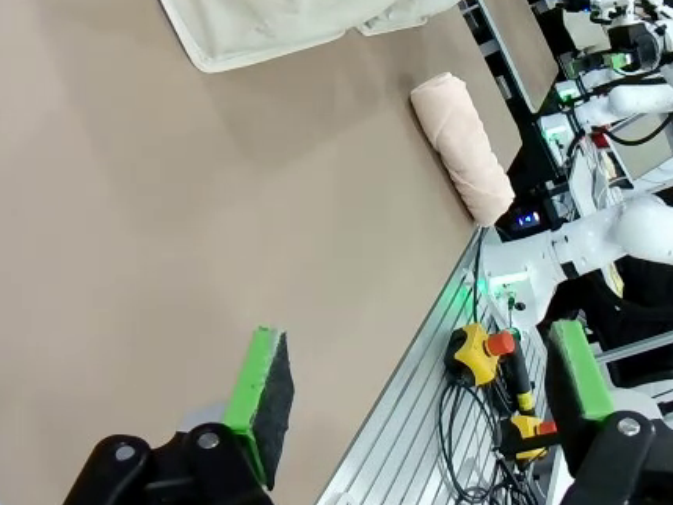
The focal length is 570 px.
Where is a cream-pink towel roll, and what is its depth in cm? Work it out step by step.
Position in the image: (460, 143)
Opposite edges: (430, 78), (496, 222)
Size in the image = √((496 - 430)² + (222 - 78)²) = 158 px
Real size ≈ 22.0 cm
Distance = focal length · real size / size in the image = 570 · 22.0 / 158 = 79.4 cm
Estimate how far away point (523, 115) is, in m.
2.070
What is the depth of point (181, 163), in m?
0.379
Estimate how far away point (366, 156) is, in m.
0.616
